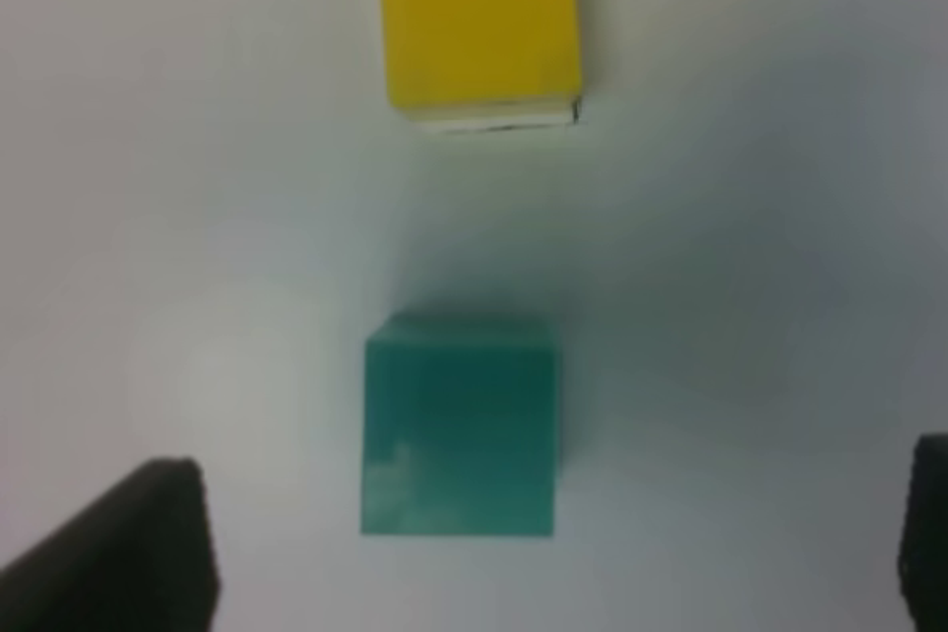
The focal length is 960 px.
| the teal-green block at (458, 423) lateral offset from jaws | 1.4 cm to the left |
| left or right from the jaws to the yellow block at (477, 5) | left |
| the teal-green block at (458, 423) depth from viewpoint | 19.3 cm |
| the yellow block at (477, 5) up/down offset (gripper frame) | 4.6 cm up |
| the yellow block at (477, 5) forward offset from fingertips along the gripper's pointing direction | 9.9 cm |
